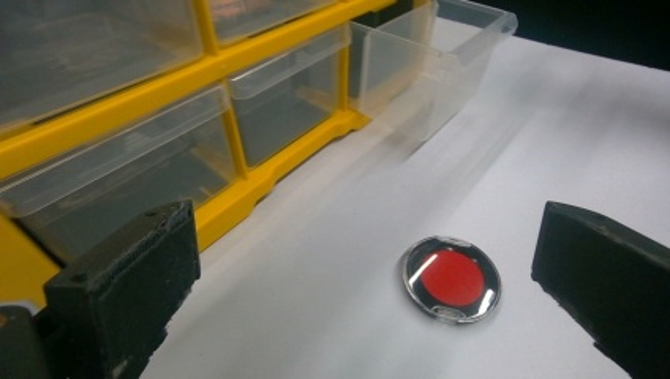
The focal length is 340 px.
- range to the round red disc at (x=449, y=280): 0.222 meters
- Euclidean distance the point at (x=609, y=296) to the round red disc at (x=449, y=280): 0.159 meters
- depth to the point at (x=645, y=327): 0.063 meters
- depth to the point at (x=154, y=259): 0.067 meters
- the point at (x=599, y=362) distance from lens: 0.197 meters
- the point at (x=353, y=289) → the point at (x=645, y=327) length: 0.175 meters
